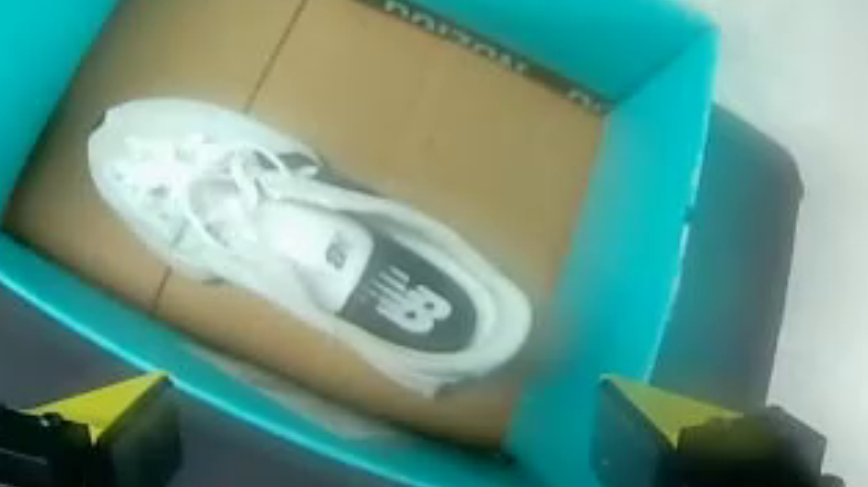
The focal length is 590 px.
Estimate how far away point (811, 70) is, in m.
1.433
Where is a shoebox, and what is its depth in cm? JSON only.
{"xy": [463, 62], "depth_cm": 43.8}
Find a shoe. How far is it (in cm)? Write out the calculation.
Position in the image: (236, 206)
Opposite edges: (275, 302), (337, 179)
Span in pixels = √((337 − 275)² + (302 − 179)²) = 138 px
Real span ≈ 7.4 cm
Distance = focal length × real span / span in pixels = 590 × 7.4 / 138 = 31.6 cm
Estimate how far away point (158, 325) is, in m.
0.351
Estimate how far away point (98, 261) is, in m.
0.362
